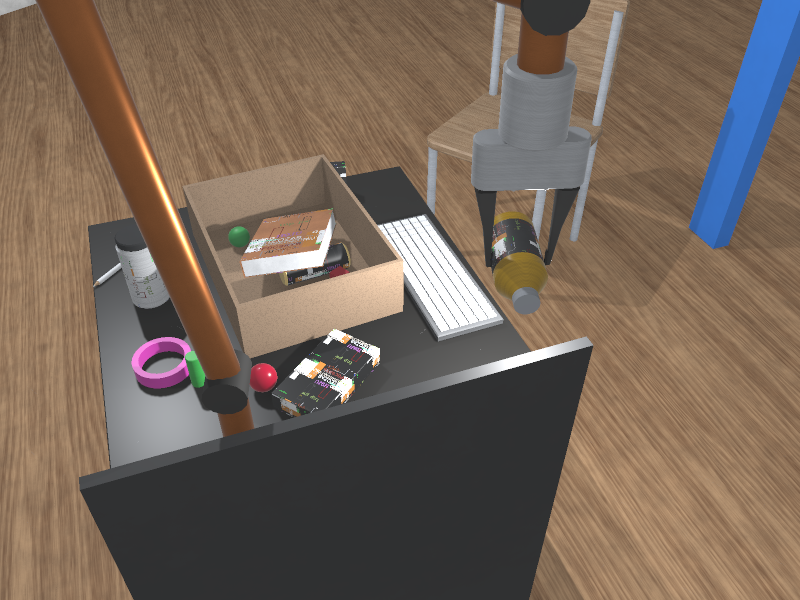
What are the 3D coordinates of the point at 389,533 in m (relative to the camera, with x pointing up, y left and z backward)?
(-0.393, 0.018, -1.230)

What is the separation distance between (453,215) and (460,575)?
5.232 feet

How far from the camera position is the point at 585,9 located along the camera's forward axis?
0.643 meters

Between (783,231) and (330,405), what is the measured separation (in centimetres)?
221.8

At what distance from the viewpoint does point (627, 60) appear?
383.8cm

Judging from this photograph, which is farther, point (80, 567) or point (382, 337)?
point (80, 567)

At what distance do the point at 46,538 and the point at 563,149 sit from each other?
1.598 metres

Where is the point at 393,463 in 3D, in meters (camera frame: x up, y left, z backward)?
(-0.247, 0.010, -1.105)

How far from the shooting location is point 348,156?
3.090 metres

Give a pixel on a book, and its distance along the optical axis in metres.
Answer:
(289,243), 1.360 metres

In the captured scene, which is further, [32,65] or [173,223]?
[32,65]

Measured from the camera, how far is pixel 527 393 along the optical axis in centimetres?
111.4

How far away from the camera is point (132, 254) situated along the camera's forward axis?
1.274 m

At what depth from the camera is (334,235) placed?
1533mm

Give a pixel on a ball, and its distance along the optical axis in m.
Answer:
[263, 377], 1.179 m

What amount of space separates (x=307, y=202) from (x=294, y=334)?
42.5 centimetres

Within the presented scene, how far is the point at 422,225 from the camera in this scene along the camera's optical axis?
1.540m

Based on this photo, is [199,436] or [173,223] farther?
[199,436]

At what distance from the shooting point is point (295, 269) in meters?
1.328
